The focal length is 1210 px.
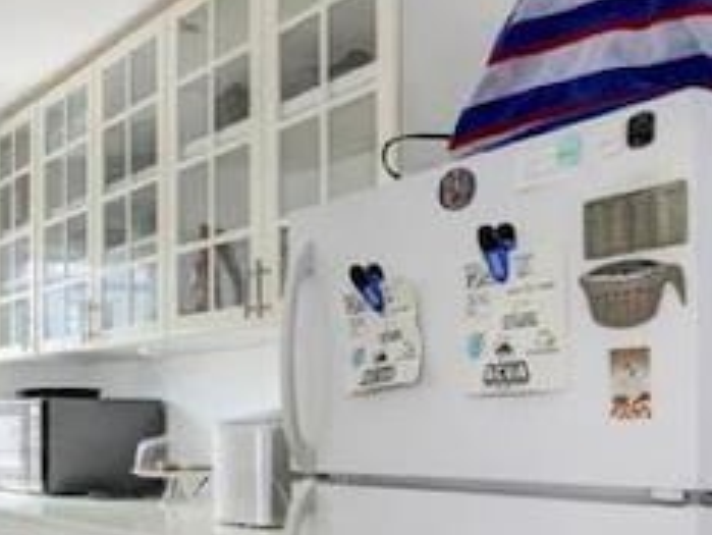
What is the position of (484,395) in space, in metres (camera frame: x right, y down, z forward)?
(0.17, 0.17, 1.64)

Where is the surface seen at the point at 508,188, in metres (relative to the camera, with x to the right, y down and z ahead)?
(0.20, -0.10, 1.64)

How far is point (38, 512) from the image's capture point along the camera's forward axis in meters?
3.45

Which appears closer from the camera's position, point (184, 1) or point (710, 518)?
point (710, 518)

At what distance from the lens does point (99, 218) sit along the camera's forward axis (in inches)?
152

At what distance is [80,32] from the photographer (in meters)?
3.84

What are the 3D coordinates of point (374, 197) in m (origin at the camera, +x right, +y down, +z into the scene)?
(0.03, -0.10, 1.90)

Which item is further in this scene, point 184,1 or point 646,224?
point 184,1

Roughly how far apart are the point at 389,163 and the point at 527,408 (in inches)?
37.8

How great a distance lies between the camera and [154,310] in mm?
3488

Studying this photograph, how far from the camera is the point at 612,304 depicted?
146 cm

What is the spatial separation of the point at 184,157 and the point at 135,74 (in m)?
0.45

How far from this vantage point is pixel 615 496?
4.69ft

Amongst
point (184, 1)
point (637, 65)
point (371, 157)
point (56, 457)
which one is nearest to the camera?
point (637, 65)

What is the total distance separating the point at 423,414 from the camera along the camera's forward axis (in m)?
1.76

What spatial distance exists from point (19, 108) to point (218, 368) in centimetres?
143

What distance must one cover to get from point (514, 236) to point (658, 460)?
0.37 meters

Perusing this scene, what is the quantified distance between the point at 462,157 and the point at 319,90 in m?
1.04

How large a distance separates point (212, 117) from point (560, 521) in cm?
198

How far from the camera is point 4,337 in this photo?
4686 millimetres

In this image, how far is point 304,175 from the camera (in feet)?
9.36

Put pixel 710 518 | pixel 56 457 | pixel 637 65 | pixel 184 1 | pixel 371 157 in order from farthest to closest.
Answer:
pixel 56 457 > pixel 184 1 > pixel 371 157 > pixel 637 65 > pixel 710 518

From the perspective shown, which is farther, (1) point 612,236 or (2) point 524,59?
(2) point 524,59
